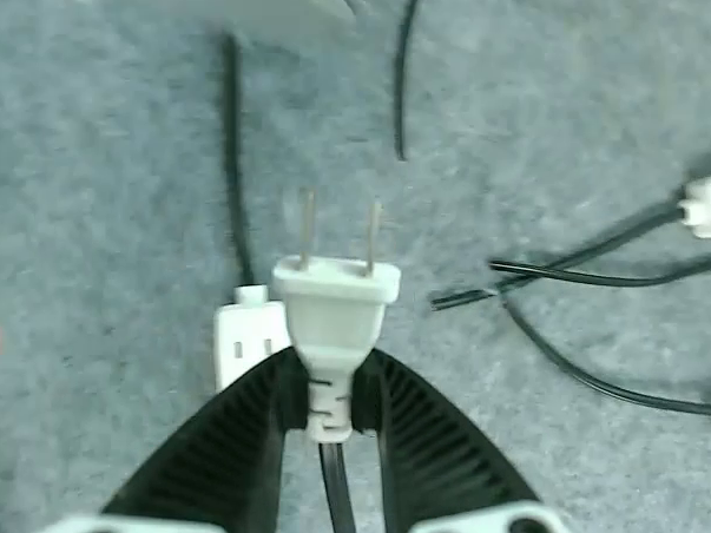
Operator: What's the distance from my viewpoint to the held plug located at <336, 290>? Round it.
Robot: 12 centimetres
Operator: Which of the point at <643, 13> or the point at <476, 526> is the shorter distance from the camera?
Robot: the point at <476, 526>
Operator: distance from the held plug located at <336, 290> to the gray tabletop located at <109, 190>? Round it.
Robot: 15 centimetres
Operator: In this picture, how far from the camera is the gray tabletop located at <109, 190>? Round it.
Robot: 22 centimetres
